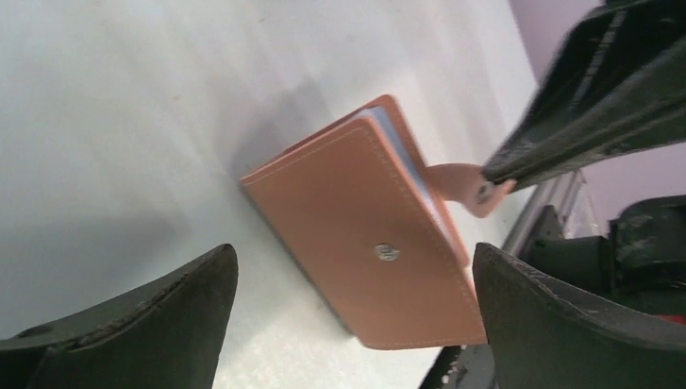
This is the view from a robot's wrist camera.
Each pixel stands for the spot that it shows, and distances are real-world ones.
<question>how far is it the spot at pixel <249, 385> to the spot at pixel <101, 349></question>
<answer>approx. 10.8 cm</answer>
<question>What's the depth to the spot at pixel <132, 279>?</question>
<answer>approx. 14.4 cm</answer>
<question>Does the camera see the spot at pixel <17, 211> from a shorter distance than the spot at pixel <249, 385>? True or false?</question>
<answer>true</answer>
<question>Which would the camera see as farther away: the spot at pixel <96, 370> or the spot at pixel <244, 296>?</question>
<answer>the spot at pixel <244, 296></answer>
<question>What's the extra depth of the spot at pixel <561, 61> beyond the spot at pixel <101, 349>?</question>
<answer>approx. 10.1 cm</answer>
<question>How long would a straight line from the spot at pixel <561, 61> to the spot at pixel <17, 211> be?</question>
<answer>approx. 20.9 cm</answer>
